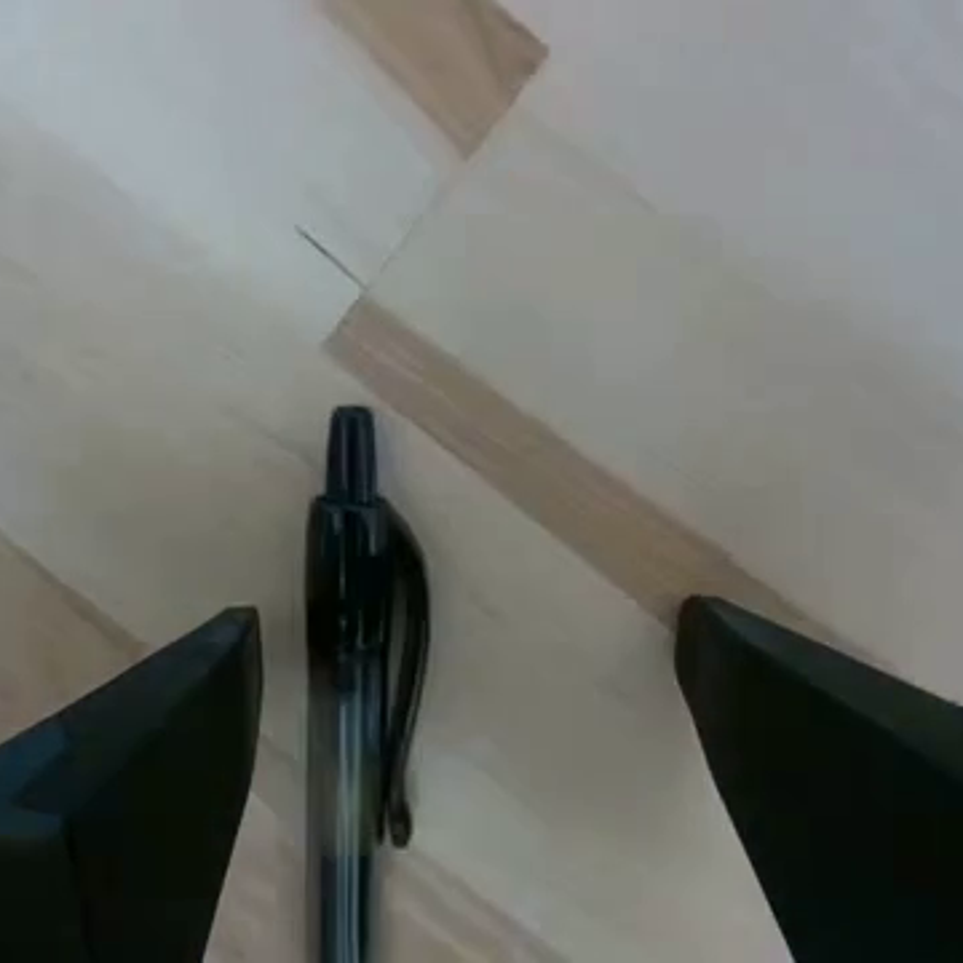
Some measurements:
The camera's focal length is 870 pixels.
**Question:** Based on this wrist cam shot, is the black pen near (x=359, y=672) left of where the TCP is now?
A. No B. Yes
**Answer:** B

